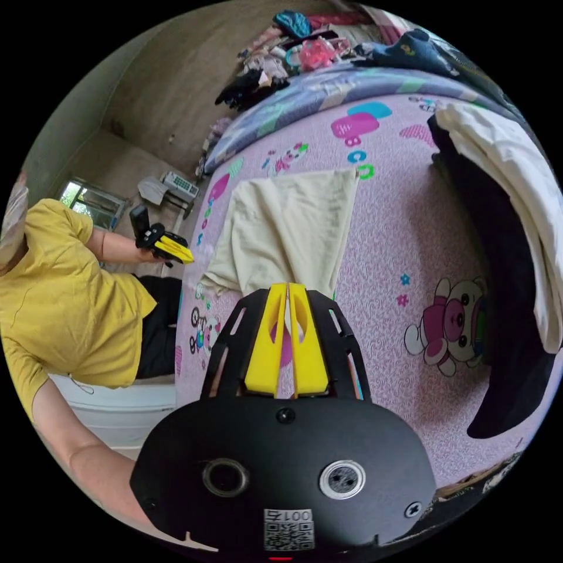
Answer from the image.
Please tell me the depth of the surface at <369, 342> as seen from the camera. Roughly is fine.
0.19 meters
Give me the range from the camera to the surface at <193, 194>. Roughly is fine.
2.01 meters
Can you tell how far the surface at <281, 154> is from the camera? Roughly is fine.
0.37 meters
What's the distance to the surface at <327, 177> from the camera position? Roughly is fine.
0.27 meters
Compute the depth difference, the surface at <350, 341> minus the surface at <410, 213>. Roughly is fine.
-0.10 meters
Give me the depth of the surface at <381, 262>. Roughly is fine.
0.20 meters
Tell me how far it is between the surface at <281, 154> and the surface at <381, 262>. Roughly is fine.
0.39 meters
